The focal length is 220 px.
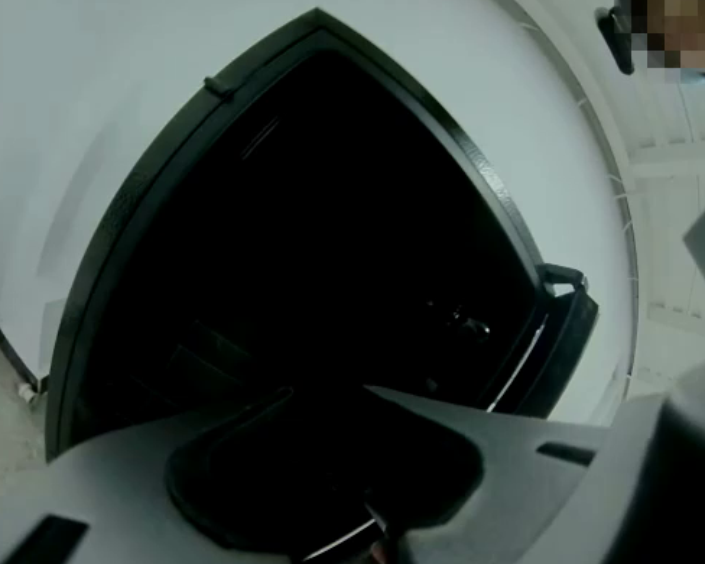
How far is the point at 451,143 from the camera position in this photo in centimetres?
14.6

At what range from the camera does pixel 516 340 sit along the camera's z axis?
0.21m

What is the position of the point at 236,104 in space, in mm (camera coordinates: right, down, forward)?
(-69, -111, 101)

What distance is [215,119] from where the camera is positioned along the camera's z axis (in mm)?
99

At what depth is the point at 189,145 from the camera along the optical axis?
0.10 metres

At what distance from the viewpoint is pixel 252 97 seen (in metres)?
0.10

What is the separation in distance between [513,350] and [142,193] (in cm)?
34.9

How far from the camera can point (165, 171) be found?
3.70 inches

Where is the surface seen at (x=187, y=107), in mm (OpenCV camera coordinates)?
(-98, -109, 90)

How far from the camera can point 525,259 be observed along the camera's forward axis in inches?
7.53

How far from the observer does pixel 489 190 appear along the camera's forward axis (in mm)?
163
